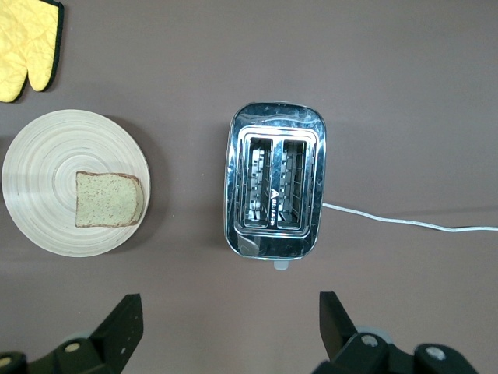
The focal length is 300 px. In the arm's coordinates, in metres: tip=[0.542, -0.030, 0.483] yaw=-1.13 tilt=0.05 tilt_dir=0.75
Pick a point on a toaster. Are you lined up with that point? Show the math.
Toaster: at (275, 151)
Going straight down, the gripper lands at: (244, 211)
Gap right in the picture ≈ 0.049 m
Gap up in the picture ≈ 0.094 m
Picture right, in the arm's axes = (cos(yaw), sin(yaw)) = (cos(-1.13), sin(-1.13)) = (0.427, -0.904)
Picture up, in the arm's axes = (-sin(yaw), cos(yaw)) = (0.904, 0.427)
Move = gap right · picture right + gap up · picture up = 0.049 · (0.427, -0.904) + 0.094 · (0.904, 0.427) = (0.106, -0.004) m
Target = tip + move = (0.542, -0.030) + (0.106, -0.004) = (0.648, -0.034) m
Distance to move = √(0.106² + (-0.004)²) = 0.106 m
Lined up (within 0.02 m)? 0.106 ≥ 0.02, so no
